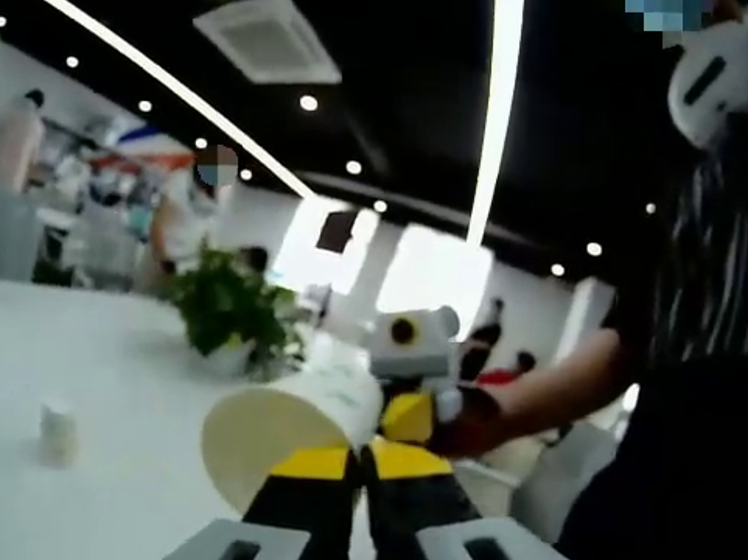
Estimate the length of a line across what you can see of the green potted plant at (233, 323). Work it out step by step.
Real span ≈ 23.6 cm
Edges: (209, 357), (265, 281)
Span in the image = √((265 - 209)² + (357 - 281)²) = 94 px
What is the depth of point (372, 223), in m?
5.773
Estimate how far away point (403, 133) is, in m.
3.331
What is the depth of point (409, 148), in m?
3.612
